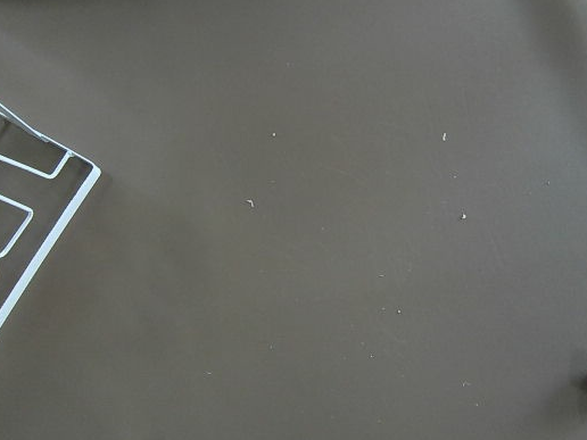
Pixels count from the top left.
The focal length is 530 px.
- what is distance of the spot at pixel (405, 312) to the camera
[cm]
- 42.4 cm
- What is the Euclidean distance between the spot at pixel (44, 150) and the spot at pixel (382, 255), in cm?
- 29.6 cm
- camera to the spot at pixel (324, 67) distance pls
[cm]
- 46.7 cm
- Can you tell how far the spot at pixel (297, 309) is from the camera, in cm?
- 42.3 cm
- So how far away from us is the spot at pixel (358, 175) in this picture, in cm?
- 44.6 cm
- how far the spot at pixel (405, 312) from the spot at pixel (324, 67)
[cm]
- 22.2 cm
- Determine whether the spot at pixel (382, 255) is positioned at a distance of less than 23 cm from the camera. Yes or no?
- no
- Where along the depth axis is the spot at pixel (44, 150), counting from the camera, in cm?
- 44.5 cm
